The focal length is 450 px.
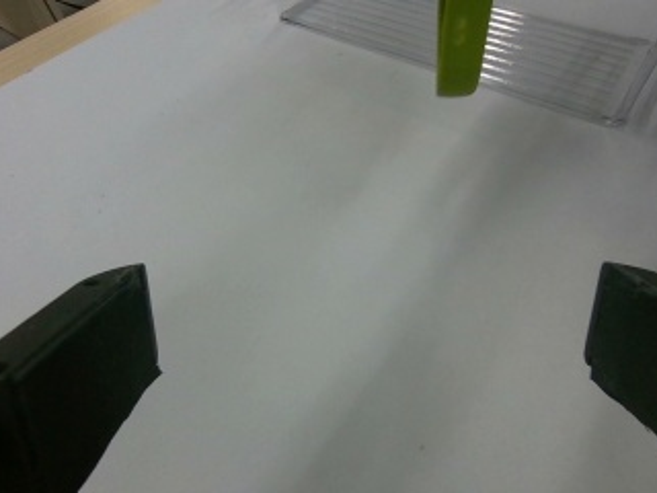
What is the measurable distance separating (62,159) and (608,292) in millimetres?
283

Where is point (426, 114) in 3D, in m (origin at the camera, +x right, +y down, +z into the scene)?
(0.060, -0.081, 0.270)

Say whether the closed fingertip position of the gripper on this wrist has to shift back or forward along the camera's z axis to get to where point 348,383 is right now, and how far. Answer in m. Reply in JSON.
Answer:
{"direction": "forward", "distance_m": 0.063}

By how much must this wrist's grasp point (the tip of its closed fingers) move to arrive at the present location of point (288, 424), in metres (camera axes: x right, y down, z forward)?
(-0.027, 0.060, 0.054)

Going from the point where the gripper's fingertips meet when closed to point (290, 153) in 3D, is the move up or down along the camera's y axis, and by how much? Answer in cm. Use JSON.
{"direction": "up", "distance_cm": 6.0}

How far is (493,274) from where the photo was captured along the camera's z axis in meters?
0.201

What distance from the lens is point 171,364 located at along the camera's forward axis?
0.601ft

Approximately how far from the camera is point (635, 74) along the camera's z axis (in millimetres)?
275

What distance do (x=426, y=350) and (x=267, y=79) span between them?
0.211 meters

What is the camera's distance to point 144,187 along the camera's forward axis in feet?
0.802

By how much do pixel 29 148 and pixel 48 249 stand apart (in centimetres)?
8.8

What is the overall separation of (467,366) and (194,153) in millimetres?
188

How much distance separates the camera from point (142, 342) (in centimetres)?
8.5

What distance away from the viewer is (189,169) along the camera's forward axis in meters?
0.251

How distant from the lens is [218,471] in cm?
15.9

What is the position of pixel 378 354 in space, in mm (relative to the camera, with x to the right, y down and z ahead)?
(21, 44, 181)

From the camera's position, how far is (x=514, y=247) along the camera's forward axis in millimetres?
209

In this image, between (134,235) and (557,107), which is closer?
(134,235)

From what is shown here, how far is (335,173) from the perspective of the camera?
243 mm

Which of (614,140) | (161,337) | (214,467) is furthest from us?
(614,140)

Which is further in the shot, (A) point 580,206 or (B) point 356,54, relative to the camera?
(B) point 356,54

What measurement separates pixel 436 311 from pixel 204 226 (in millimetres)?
121

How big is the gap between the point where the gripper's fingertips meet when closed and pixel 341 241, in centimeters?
10.4

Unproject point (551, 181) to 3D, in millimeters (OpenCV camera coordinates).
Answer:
(117, -34, 232)

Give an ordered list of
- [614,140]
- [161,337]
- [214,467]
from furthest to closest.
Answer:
1. [614,140]
2. [161,337]
3. [214,467]

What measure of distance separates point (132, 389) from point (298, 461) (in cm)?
9.6

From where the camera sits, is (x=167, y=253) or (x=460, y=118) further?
(x=460, y=118)
